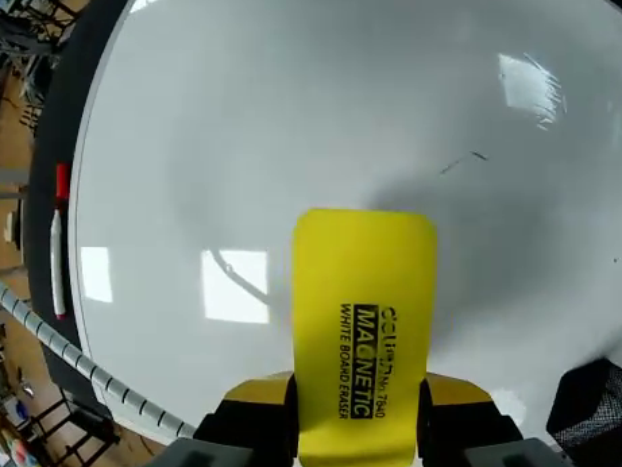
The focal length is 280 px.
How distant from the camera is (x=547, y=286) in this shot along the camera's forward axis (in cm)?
15.2

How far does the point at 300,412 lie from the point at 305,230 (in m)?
0.063

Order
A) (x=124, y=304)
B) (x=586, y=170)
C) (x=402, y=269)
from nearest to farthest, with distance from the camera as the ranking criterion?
(x=402, y=269) < (x=586, y=170) < (x=124, y=304)

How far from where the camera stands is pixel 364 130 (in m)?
0.171

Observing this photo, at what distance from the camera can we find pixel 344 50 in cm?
17.2

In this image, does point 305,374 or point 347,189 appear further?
point 347,189

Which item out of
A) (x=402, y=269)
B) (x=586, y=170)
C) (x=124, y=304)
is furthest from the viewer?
(x=124, y=304)

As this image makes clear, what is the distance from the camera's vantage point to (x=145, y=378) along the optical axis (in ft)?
0.681

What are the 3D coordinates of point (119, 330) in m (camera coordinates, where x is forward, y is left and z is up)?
(0.209, 0.182, -0.083)

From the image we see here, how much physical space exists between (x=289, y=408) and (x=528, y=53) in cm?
28.3

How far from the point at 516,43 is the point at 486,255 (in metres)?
0.181

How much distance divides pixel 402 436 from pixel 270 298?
0.124 meters

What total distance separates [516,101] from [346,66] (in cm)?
12.7

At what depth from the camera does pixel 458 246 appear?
16.4cm

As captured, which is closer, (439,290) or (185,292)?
(439,290)

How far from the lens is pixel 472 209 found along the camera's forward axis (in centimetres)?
16.2

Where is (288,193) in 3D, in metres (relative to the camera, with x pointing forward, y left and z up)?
(0.180, 0.015, 0.025)

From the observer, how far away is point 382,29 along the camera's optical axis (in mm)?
167

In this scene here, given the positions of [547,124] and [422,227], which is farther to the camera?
[547,124]

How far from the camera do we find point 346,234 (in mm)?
89

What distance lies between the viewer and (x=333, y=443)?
0.082 metres

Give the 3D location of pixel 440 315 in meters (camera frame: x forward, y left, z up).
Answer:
(0.167, -0.084, -0.053)

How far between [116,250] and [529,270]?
32.7cm
